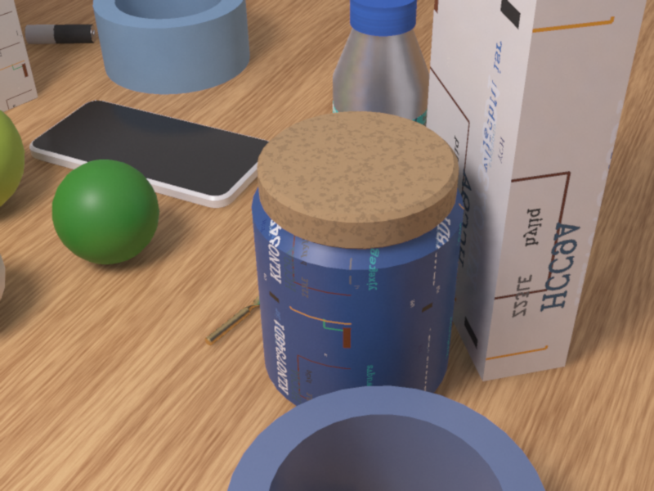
| the ball near 105,211 camera distance | 40.7 centimeters |
| distant one of the battery near 60,33, the phone near 156,150 | the battery |
| the spot at 182,412 depth estimate | 36.2 centimeters |
| closer to camera (the spot at 463,132 vs the spot at 472,421) | the spot at 472,421 |
| the spot at 403,430 depth | 30.1 centimeters |
